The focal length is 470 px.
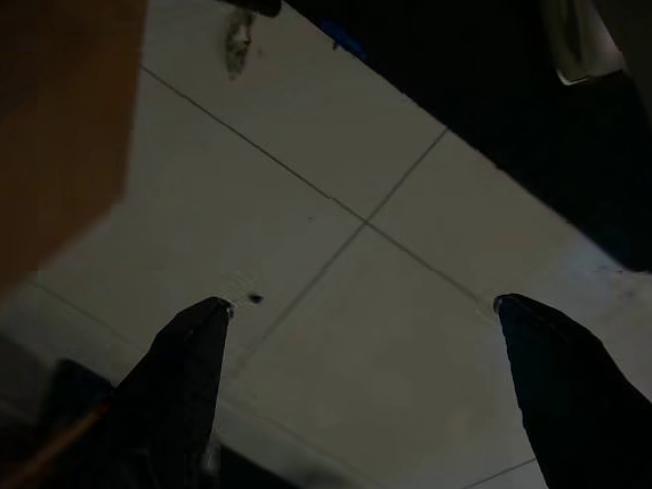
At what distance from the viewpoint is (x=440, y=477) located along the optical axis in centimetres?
96.9

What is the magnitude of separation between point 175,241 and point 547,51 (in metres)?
0.628

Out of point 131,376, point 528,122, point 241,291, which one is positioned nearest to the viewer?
point 131,376

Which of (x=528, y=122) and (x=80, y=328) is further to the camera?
(x=80, y=328)

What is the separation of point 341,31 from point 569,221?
380 mm

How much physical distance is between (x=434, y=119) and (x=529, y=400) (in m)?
0.545

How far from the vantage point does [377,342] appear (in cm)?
82.4

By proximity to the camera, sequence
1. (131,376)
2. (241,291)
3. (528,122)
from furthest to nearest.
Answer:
(241,291)
(528,122)
(131,376)

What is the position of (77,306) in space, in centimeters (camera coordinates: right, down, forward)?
(-50.1, 12.5, 94.1)

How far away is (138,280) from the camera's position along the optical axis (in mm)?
867

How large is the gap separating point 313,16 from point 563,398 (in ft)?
1.866

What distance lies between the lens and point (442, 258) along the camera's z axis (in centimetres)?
72.1

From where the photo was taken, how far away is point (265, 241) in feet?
2.585

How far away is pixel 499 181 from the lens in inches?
24.11

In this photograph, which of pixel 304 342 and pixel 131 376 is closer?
pixel 131 376

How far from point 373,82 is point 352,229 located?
0.770 ft

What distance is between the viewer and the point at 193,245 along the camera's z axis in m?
0.816

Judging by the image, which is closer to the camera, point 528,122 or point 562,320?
point 562,320

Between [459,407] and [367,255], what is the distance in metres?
0.348

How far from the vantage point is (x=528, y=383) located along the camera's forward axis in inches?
3.54

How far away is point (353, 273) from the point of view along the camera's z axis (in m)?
0.778

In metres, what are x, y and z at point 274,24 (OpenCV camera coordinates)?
(-0.063, -0.271, 0.578)

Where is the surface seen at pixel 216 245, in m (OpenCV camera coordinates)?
(-0.189, 0.001, 0.809)
